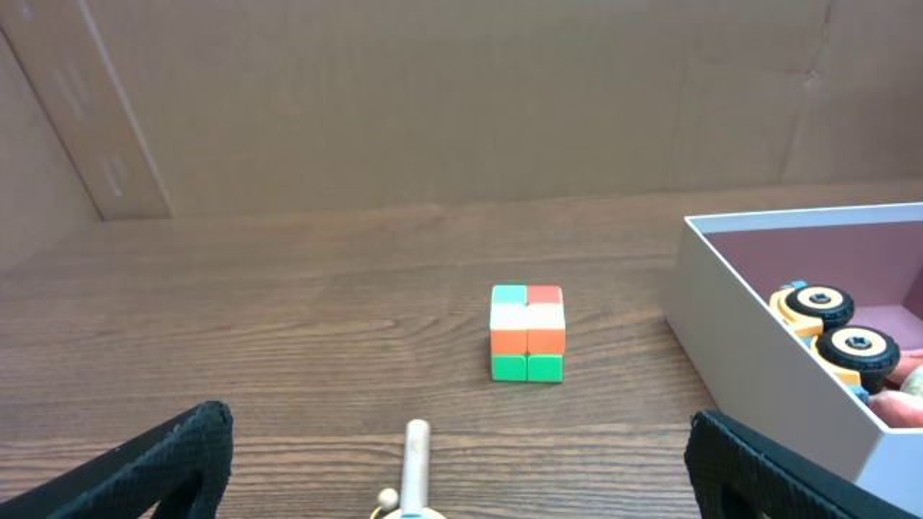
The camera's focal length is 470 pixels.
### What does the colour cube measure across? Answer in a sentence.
That'd be about 4.8 cm.

